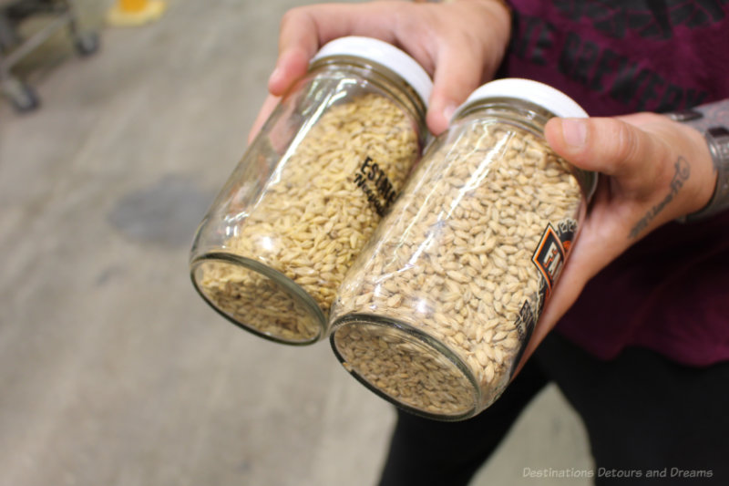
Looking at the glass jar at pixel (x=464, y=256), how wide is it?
Roughly 3.4 inches.
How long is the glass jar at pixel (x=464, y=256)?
Roughly 6.7 inches.
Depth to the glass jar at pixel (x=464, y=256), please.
Roughly 14.1 inches.
